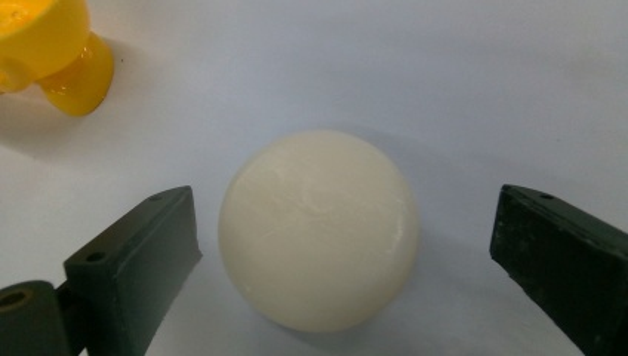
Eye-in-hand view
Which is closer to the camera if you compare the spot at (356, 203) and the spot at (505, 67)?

The spot at (356, 203).

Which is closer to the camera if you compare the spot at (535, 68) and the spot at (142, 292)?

The spot at (142, 292).

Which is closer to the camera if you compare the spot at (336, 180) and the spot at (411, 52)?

The spot at (336, 180).

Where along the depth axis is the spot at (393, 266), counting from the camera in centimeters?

Roughly 9.6 centimetres.

